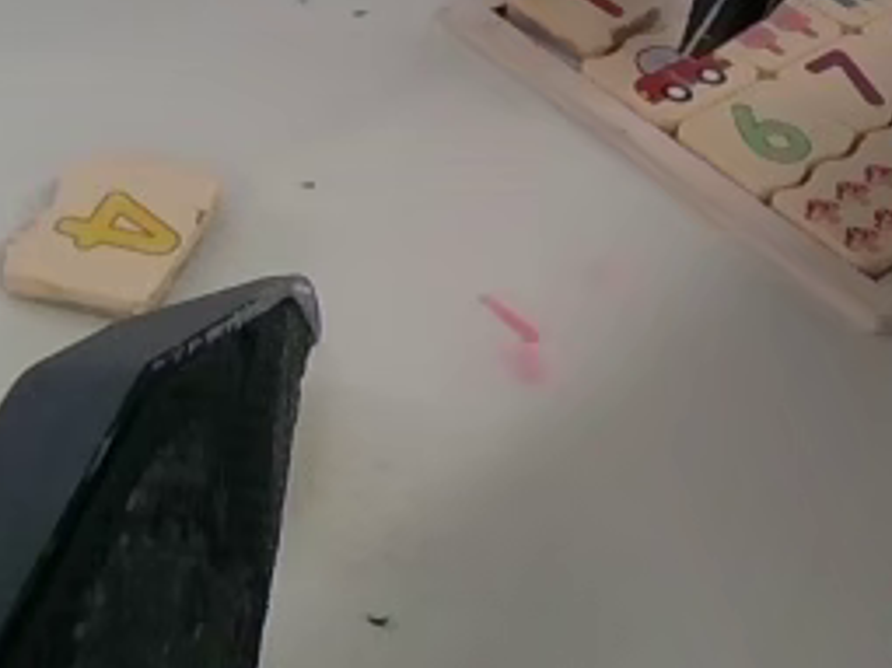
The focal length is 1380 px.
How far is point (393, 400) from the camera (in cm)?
22.9
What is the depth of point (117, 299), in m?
0.228
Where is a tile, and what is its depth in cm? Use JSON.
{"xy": [117, 229], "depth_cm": 23.9}
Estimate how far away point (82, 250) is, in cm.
23.4
